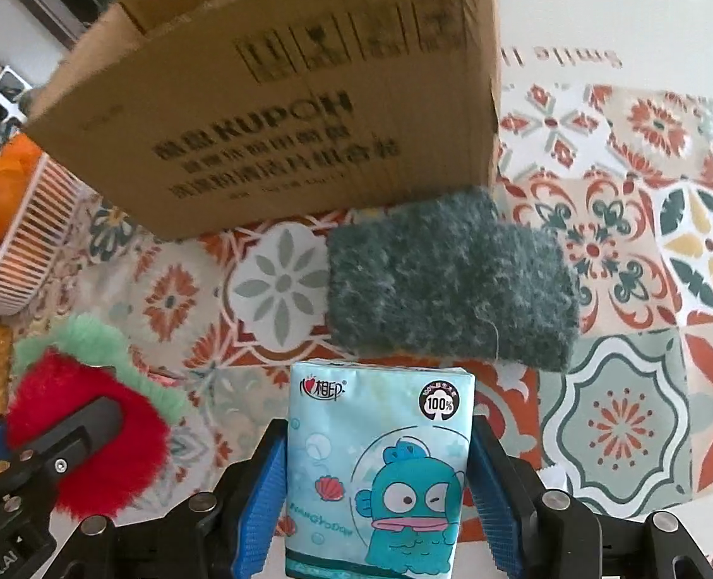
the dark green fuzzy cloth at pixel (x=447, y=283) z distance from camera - 0.181 metres
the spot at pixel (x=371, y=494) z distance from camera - 0.095 metres
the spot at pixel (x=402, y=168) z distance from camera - 0.192 metres
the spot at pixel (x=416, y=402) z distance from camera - 0.097 metres
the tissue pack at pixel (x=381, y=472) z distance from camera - 0.096 metres
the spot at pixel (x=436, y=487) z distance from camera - 0.093 metres
